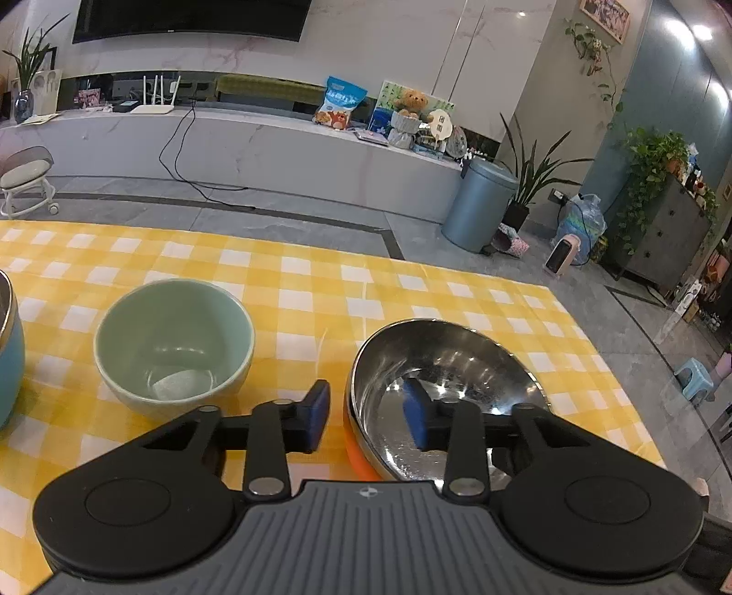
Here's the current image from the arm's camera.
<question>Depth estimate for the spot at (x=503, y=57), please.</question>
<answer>137.5 centimetres from the camera.</answer>
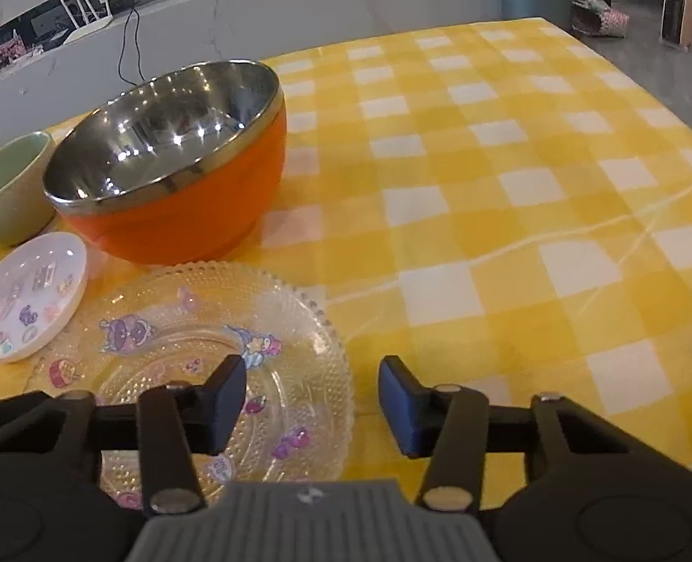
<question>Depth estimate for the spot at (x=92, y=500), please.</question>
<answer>5.1 centimetres from the camera.</answer>
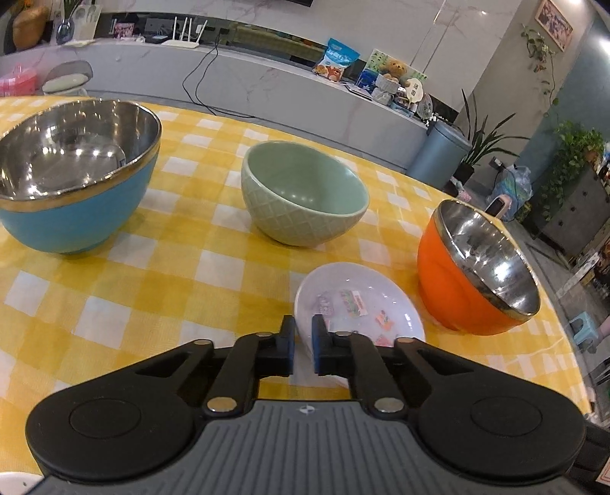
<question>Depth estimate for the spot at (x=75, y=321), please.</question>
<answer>12.1 centimetres from the camera.</answer>
